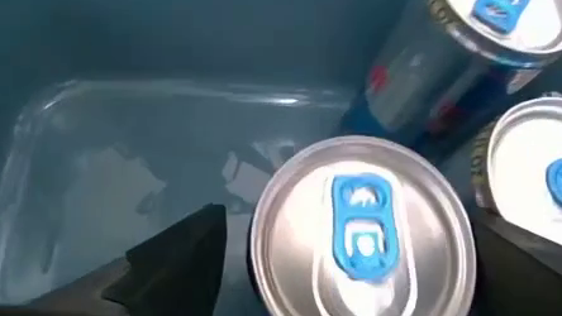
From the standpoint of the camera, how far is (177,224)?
92 millimetres

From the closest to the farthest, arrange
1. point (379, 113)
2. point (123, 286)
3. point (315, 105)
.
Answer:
point (123, 286), point (379, 113), point (315, 105)

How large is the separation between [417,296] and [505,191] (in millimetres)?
39

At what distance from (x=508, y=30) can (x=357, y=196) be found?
0.07 m

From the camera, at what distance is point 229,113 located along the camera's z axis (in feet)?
0.82

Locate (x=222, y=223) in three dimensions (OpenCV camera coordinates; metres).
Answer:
(-0.015, 0.017, 0.106)

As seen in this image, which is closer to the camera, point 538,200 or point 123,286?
point 123,286

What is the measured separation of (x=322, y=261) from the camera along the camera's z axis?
90 millimetres

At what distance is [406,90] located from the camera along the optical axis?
162mm

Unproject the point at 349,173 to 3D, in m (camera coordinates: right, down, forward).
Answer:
(0.017, 0.004, 0.099)

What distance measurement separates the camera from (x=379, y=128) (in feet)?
0.63

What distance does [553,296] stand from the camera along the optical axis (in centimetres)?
6.7

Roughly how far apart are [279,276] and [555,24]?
0.12 metres

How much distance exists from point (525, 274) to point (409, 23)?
0.332 feet

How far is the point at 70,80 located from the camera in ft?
0.78

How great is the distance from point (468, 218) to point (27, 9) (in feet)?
0.66

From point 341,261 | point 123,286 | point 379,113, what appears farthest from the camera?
point 379,113

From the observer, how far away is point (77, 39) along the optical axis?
0.21 metres

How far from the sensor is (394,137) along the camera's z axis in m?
0.18

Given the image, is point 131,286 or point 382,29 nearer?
point 131,286

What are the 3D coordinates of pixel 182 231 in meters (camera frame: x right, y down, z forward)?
(-0.020, 0.016, 0.087)

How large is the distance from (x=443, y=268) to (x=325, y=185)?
33mm

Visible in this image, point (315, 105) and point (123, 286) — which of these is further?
point (315, 105)
